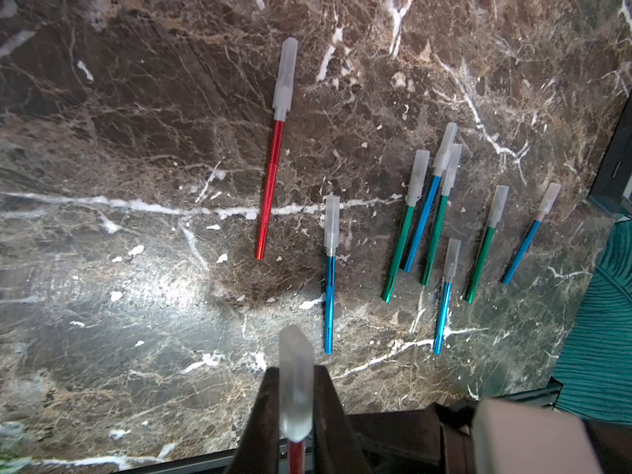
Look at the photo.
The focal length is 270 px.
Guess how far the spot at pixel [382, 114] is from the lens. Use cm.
About 23.0 centimetres.
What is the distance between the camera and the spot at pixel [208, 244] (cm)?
About 18.3 centimetres.
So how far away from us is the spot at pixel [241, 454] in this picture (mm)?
About 60 millimetres.
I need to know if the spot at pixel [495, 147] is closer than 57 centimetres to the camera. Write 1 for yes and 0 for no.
1
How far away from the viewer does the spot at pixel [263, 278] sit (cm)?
About 21.2 centimetres.
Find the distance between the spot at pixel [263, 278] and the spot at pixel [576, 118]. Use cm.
About 47.5 centimetres.
